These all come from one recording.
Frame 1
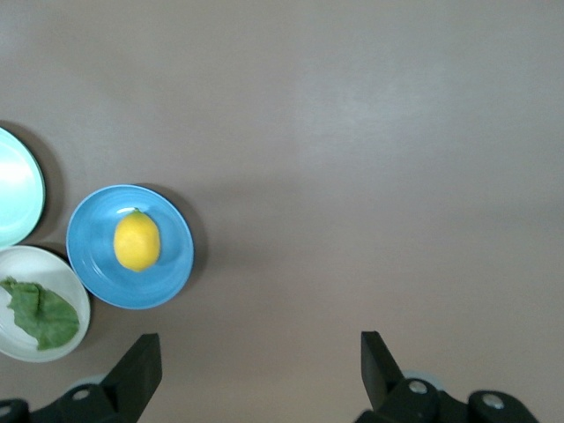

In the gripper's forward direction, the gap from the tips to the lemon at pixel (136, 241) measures 316 millimeters.
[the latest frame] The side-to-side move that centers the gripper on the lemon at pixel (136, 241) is 194 millimeters left.
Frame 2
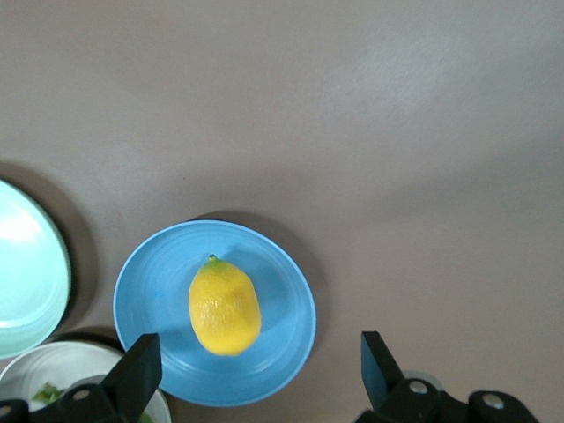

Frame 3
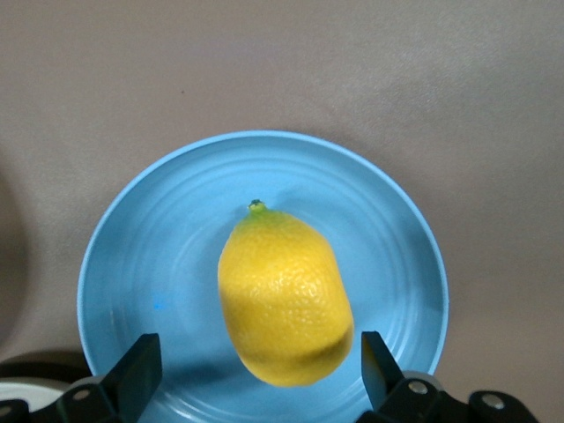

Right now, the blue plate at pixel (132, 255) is 84 millimeters from the gripper tips.
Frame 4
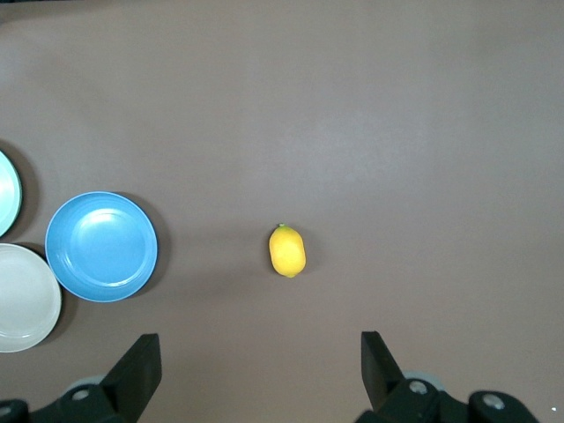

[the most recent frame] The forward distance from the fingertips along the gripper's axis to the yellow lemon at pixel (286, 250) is 397 millimeters.
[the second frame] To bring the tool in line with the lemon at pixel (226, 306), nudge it left.
